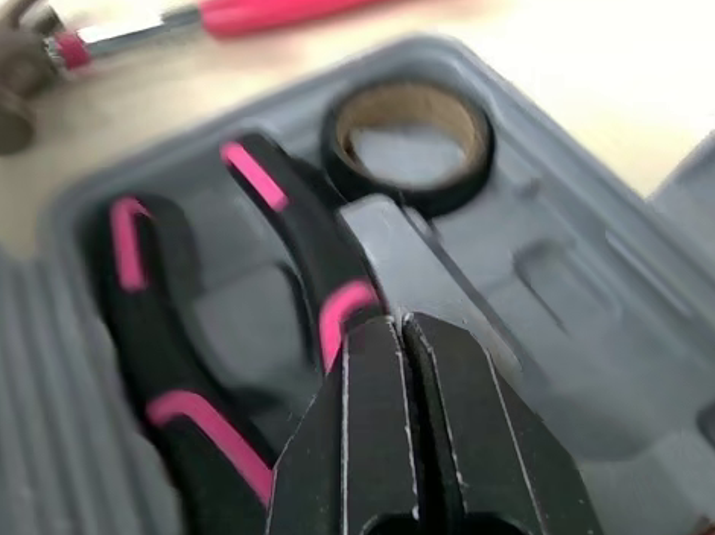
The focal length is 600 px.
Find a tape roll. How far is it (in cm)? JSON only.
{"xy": [393, 102], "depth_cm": 15.4}
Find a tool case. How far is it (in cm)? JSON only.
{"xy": [656, 321], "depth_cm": 11.3}
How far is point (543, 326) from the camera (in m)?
0.118
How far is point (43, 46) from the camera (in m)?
0.200
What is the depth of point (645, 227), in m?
0.122
